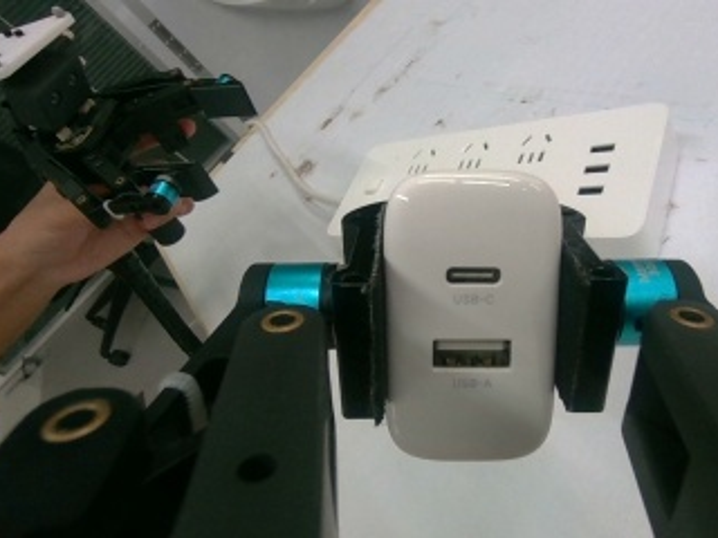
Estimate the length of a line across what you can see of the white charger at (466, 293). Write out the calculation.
Actual size ≈ 5.8 cm
Opposite edges: (458, 461), (473, 176)
Size in the image = √((473 − 458)² + (461 − 176)²) = 285 px
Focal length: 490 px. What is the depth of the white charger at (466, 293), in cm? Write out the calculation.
Depth = focal length × actual size ÷ size in the image = 490 × 5.8 ÷ 285 = 10.0 cm
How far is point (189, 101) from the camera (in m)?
0.32
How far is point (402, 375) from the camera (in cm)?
9.8
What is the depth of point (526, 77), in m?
0.38
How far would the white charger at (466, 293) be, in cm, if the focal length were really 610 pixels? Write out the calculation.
Depth = focal length × actual size ÷ size in the image = 610 × 5.8 ÷ 285 = 12.4 cm
